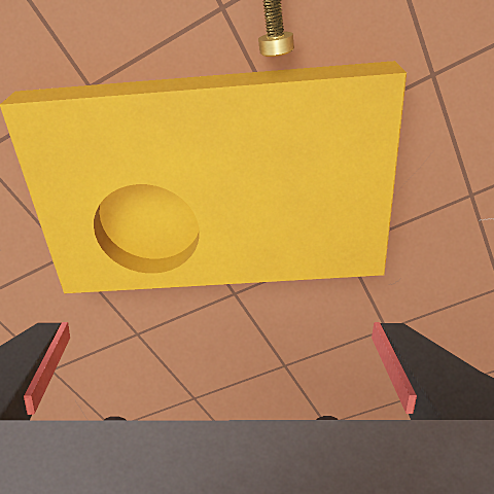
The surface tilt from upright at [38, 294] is 90°.
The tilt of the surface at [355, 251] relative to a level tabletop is 0°.
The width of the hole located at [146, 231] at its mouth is 0.04 meters.
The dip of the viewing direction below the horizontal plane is 56°.
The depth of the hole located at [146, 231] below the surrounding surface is 0.01 meters.
